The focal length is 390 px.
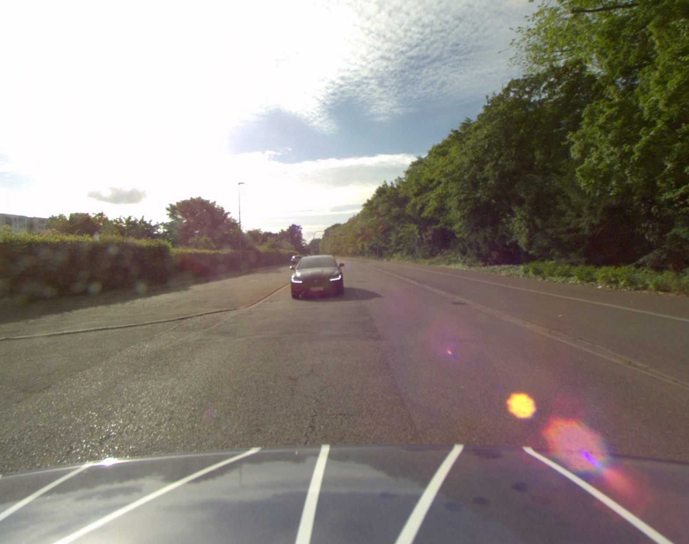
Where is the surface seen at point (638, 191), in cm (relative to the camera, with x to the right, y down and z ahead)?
(805, -225, 1114)

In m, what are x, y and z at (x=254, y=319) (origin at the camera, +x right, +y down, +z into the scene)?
(-2.28, 1.18, 9.91)

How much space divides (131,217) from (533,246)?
1491 inches

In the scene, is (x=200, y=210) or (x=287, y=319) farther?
(x=200, y=210)

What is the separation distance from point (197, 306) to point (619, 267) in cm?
1590

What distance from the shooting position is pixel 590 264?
16571mm

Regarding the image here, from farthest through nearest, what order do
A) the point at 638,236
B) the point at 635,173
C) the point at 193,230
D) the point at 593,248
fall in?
the point at 193,230 → the point at 593,248 → the point at 638,236 → the point at 635,173

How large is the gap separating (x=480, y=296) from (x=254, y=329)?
9581 millimetres

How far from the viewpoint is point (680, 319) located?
29.3ft

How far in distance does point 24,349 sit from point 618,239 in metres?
20.7

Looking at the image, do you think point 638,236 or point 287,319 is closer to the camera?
point 287,319

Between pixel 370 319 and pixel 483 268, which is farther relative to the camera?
pixel 483 268

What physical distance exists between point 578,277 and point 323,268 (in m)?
9.00

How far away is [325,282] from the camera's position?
13.2 m

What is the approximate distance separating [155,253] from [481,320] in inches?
663

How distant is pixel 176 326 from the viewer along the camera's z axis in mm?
9212

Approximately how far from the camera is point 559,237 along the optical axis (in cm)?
1691

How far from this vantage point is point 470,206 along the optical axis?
23.7 m

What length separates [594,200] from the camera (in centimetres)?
1374

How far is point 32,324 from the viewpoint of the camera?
9387mm

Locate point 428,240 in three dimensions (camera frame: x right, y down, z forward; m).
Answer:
(7.81, -2.99, 37.44)

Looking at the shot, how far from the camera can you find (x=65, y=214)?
53573 millimetres

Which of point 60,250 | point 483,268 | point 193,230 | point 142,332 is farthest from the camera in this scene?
point 193,230
